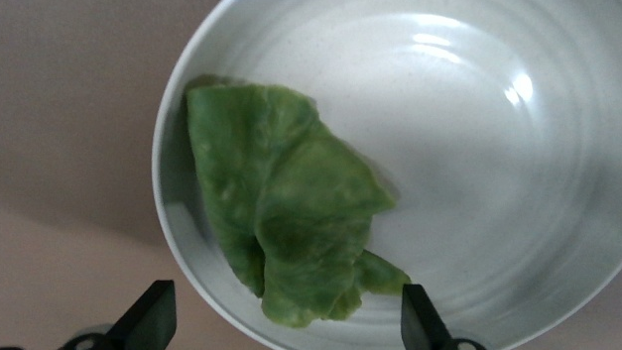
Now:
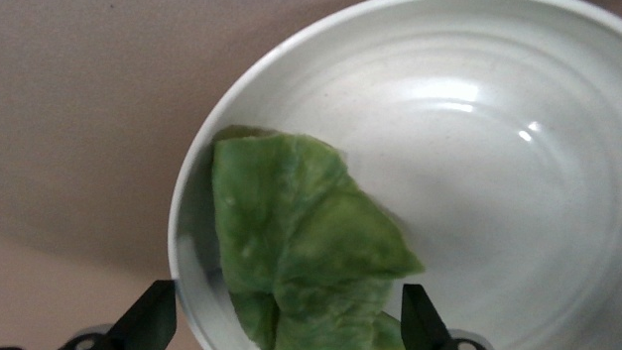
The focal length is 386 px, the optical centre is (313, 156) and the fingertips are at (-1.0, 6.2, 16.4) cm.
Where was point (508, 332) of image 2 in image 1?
[487, 264]
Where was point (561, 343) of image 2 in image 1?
[539, 267]
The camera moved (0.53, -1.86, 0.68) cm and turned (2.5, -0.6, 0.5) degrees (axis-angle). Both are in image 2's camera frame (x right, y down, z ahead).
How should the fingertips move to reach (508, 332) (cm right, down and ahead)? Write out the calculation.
In image 1: (487, 264)
Lens distortion: small
Corrected for the turn = (487, 264) rotated by (-2.5, 0.6, -0.5) degrees = (495, 281)
Shift in y = 281 - 332 = -51 px
Pixels from centre = 281 - 156 = 125 px
Depth = (focal length * move down - pixels from centre * move ahead) / shift = (386 * (-1.86) - 125 * 0.68) / (-51) = (-717.96 - 85) / (-51) = -802.96 / (-51) = 15.7 cm
Right of the camera = (x - centre x) * depth / focal length = (508 - 313) * 15.7 / 386 = 7.9 cm
Down from the camera = (y - centre y) * depth / focal length = (332 - 156) * 15.7 / 386 = 7.2 cm
From the fingertips = (right, down, depth) - fingertips = (7.9, 7.2, 15.7) - (-1.0, 6.2, 16.4) = (8.9, 1.0, -0.7) cm
Between the fingers? no
